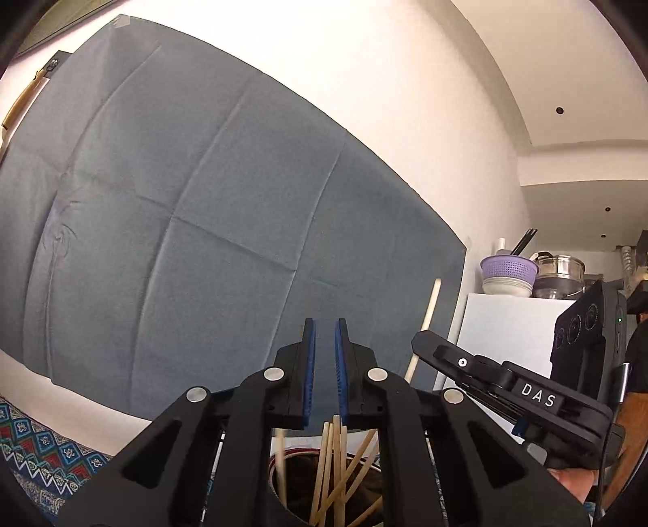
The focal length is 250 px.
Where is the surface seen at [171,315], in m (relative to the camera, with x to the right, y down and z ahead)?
(-0.203, 0.068, 0.284)

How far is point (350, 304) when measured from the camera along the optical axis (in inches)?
18.08

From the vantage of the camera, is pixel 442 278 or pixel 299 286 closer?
pixel 299 286

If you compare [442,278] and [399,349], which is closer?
[399,349]

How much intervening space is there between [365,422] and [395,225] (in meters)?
0.506

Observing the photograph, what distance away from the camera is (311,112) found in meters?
0.403

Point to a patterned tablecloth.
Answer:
(36, 458)

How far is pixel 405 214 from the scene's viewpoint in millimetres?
553

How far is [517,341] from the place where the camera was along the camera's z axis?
57.2 centimetres

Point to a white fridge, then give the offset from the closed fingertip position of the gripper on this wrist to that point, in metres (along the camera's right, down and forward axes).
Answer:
(510, 337), offset (0.585, 0.190, 0.467)

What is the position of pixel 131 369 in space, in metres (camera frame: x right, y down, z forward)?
(-0.266, 0.144, 0.246)

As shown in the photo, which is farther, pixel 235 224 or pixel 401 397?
pixel 235 224

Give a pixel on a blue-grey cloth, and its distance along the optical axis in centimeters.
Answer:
[202, 211], 30.7 centimeters

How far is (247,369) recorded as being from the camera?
0.347 meters

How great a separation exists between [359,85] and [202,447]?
647mm

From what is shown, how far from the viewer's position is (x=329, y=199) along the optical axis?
431 mm

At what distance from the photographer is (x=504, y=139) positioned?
1253 millimetres

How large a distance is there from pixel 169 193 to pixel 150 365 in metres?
0.238

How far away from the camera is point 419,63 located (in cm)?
64.4

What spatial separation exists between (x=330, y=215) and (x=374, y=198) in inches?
4.83

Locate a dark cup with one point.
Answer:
[295,492]
